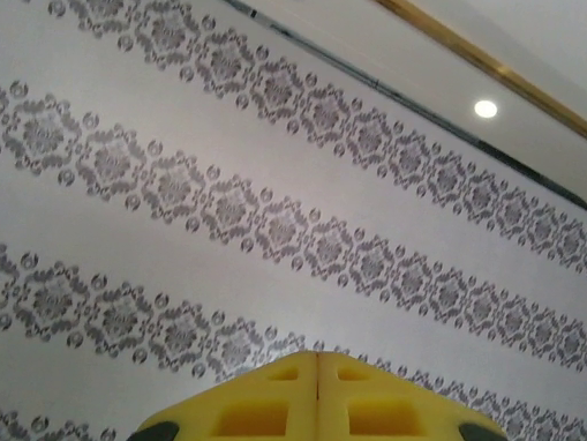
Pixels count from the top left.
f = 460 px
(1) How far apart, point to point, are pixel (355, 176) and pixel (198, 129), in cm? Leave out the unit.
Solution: 17.9
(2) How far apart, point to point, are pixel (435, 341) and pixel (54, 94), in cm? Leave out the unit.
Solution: 49.3
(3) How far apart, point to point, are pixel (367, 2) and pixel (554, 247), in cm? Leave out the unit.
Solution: 193.0
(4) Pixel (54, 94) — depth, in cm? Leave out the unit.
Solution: 40.1
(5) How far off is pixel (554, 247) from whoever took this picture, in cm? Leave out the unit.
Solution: 62.0
